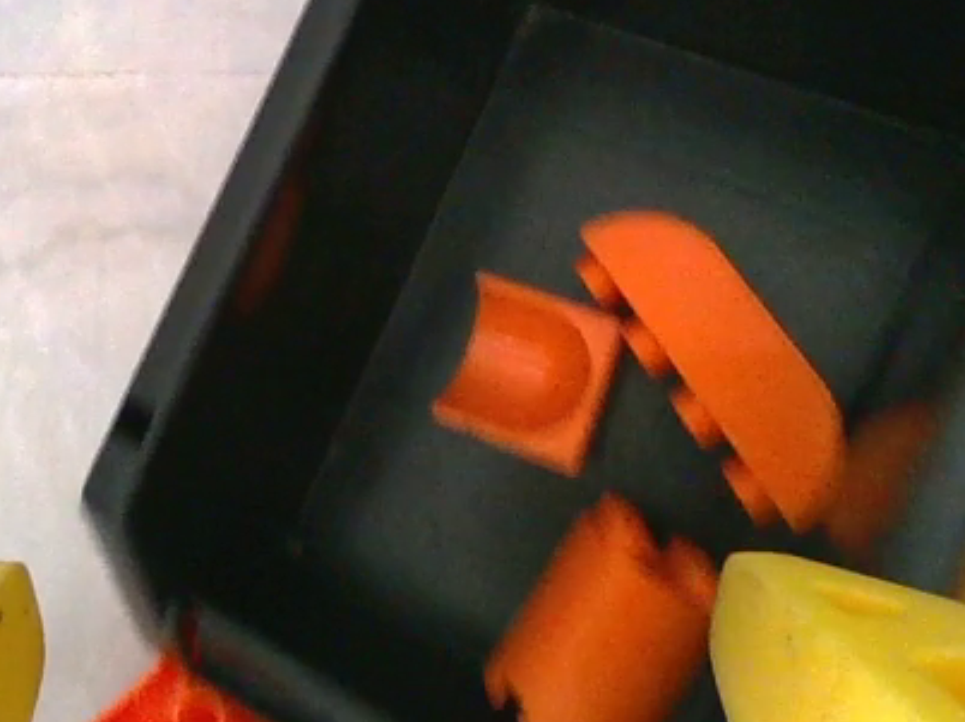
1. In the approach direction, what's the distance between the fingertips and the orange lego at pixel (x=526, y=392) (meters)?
0.097 meters
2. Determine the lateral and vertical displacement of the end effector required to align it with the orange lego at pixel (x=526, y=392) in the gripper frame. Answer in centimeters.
right 3.3 centimeters, down 4.1 centimeters
